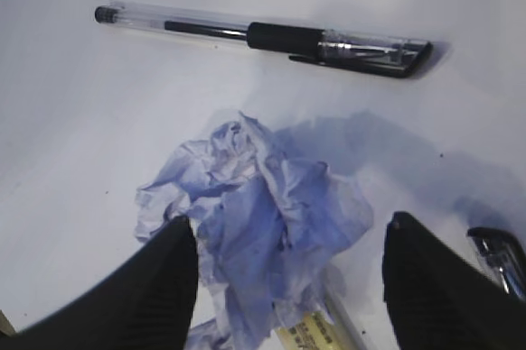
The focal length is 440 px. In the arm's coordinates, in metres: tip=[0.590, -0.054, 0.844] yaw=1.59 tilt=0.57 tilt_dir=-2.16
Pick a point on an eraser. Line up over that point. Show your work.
Eraser: pixel (316, 340)
Spot straight below the gripper: (298, 218)
Error right in the image ≈ -0.006 m (as if seen from straight overhead; perspective puts the point's pixel right of the landing spot)
Error up in the image ≈ -0.053 m
Image right, in the arm's axes = (cos(yaw), sin(yaw)) = (cos(1.59), sin(1.59)) = (-0.019, 1.000)
Image up, in the arm's axes = (-sin(yaw), cos(yaw)) = (-1.000, -0.019)
Move = error right * image right + error up * image up = -0.006 * (-0.019, 1.000) + (-0.053) * (-1.000, -0.019) = (0.053, -0.005) m
Goal = tip + move = (0.590, -0.054) + (0.053, -0.005) = (0.643, -0.059) m
Length of the move = sqrt(0.053^2 + (-0.005)^2) = 0.053 m
Lined up to begin with (within 0.02 m)? 0.053 >= 0.02, so no
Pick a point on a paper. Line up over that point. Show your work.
Paper: pixel (262, 213)
Spot straight below the gripper: (298, 218)
Error right in the image ≈ -0.011 m
Error up in the image ≈ 0.001 m
Image right, in the arm's axes = (cos(yaw), sin(yaw)) = (cos(1.59), sin(1.59)) = (-0.019, 1.000)
Image up, in the arm's axes = (-sin(yaw), cos(yaw)) = (-1.000, -0.019)
Move = error right * image right + error up * image up = -0.011 * (-0.019, 1.000) + 0.001 * (-1.000, -0.019) = (-0.001, -0.011) m
Goal = tip + move = (0.590, -0.054) + (-0.001, -0.011) = (0.589, -0.065) m
Length of the move = sqrt((-0.001)^2 + (-0.011)^2) = 0.011 m
Lined up to begin with (within 0.02 m)? 0.011 < 0.02, so yes
